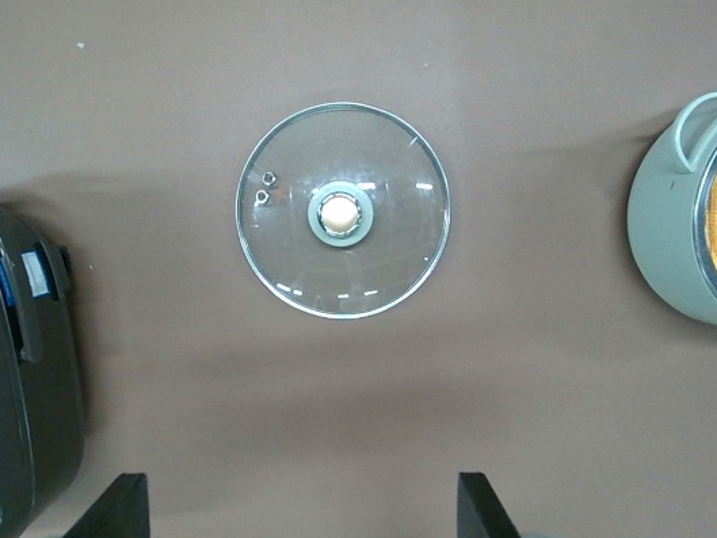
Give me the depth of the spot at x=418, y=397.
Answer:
61 cm
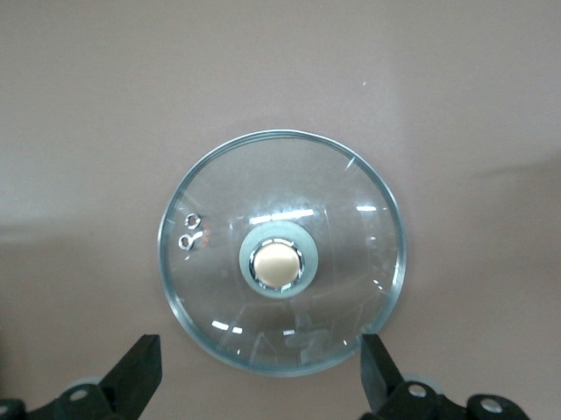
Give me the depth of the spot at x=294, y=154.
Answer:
33 cm
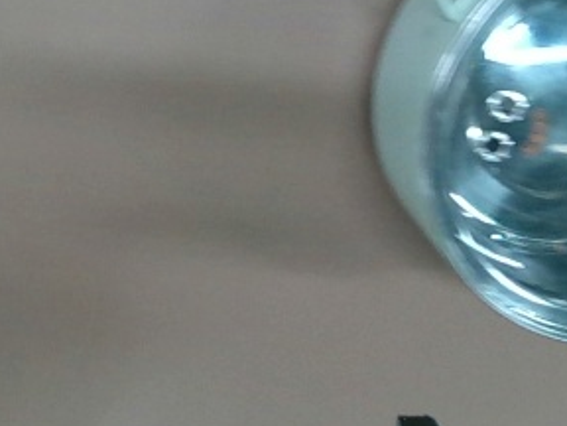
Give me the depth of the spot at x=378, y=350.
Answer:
60 cm
